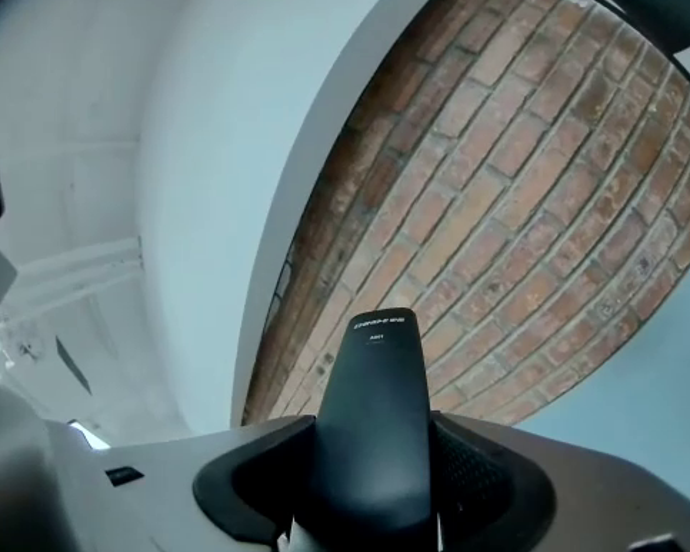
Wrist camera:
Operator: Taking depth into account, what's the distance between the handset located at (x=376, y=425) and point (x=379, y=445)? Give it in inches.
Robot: 0.4 inches
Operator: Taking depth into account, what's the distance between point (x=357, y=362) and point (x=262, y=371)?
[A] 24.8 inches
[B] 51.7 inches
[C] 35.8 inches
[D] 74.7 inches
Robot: C
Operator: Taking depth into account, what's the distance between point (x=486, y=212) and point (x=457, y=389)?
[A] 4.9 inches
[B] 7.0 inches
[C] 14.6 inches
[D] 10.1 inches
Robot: C
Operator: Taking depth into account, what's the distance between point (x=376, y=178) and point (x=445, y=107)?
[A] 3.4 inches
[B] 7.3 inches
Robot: B
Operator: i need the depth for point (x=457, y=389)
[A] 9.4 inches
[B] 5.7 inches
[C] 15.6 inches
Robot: C
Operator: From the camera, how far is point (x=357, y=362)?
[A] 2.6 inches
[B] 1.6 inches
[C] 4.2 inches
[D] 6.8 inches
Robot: C
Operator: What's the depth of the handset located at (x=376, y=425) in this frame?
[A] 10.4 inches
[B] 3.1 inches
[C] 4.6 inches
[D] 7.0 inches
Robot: B
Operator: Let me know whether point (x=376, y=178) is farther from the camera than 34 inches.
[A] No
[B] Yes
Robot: A
